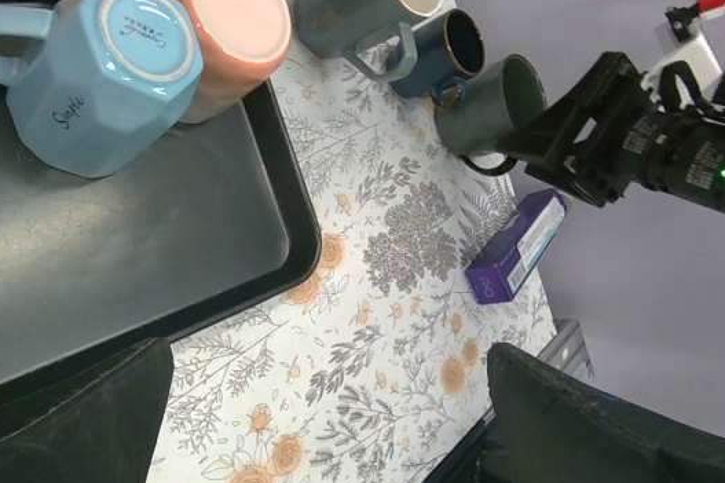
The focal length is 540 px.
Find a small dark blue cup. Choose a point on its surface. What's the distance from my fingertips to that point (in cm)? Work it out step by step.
Where the fingertips would meet: at (328, 352), depth ~ 14.9 cm
Small dark blue cup: at (449, 40), depth ~ 52.2 cm
Ahead = object depth - fingertip depth = 52.2 - 14.9 = 37.3 cm
Right of the fingertips ~ 11.4 cm
Down from the fingertips ~ -25.7 cm
Straight-line distance = sqrt(ahead**2 + right**2 + down**2) = sqrt(37.3**2 + 11.4**2 + (-25.7)**2) = 46.7 cm
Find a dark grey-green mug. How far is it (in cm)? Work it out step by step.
Position in the image: (504, 99)
Edges: (456, 155), (540, 78)
Span in pixels = sqrt((540 - 456)**2 + (155 - 78)**2) = 114 px
True span ~ 11.5 cm
Distance = focal length * true span / span in pixels = 540 * 11.5 / 114 = 54.5 cm
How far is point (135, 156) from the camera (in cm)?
32.8
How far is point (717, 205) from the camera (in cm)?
37.2
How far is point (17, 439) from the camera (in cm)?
7.9
